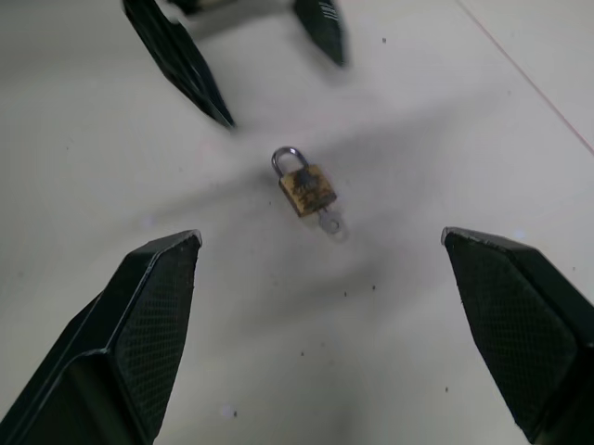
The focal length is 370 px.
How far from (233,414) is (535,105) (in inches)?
11.31

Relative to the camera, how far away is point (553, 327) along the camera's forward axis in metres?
0.062

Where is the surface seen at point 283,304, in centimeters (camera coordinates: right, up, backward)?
(-0.4, -3.8, -17.0)

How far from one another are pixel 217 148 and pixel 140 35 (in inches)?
2.61

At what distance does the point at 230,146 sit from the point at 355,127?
3.08 inches

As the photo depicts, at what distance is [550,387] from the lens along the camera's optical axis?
63 mm

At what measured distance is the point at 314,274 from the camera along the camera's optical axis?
0.597 feet

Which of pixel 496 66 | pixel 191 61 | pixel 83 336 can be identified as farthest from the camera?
pixel 496 66

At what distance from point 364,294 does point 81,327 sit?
0.452 ft

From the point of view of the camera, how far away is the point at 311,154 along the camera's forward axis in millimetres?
215

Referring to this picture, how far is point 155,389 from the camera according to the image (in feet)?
0.229

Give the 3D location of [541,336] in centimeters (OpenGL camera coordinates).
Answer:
(4.4, -2.0, -6.4)

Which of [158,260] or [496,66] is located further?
[496,66]

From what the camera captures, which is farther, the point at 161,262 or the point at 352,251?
the point at 352,251

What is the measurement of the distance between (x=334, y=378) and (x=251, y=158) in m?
0.123

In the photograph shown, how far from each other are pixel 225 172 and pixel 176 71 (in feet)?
0.183

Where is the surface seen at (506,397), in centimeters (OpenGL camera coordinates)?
(4.4, -3.6, -7.5)

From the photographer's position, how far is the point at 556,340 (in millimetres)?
61

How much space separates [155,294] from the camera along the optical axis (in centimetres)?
7.1

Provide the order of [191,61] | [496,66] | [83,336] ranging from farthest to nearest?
1. [496,66]
2. [191,61]
3. [83,336]

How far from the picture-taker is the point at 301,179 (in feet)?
0.660

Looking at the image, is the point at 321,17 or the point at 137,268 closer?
the point at 137,268

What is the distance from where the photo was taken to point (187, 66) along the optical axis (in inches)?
6.95
